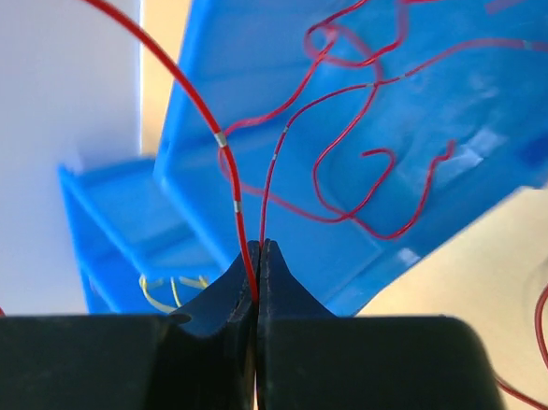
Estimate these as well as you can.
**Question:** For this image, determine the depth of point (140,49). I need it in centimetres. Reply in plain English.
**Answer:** Point (140,49) sits about 42.4 cm away.

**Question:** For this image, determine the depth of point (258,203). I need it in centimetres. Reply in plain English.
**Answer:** Point (258,203) sits about 26.4 cm away.

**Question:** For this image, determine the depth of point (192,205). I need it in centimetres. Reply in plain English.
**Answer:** Point (192,205) sits about 24.4 cm away.

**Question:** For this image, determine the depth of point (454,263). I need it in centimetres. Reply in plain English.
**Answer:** Point (454,263) sits about 24.6 cm away.

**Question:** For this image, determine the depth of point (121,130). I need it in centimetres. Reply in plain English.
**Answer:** Point (121,130) sits about 47.5 cm away.

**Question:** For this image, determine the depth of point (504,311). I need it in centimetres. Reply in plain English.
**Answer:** Point (504,311) sits about 23.2 cm away.

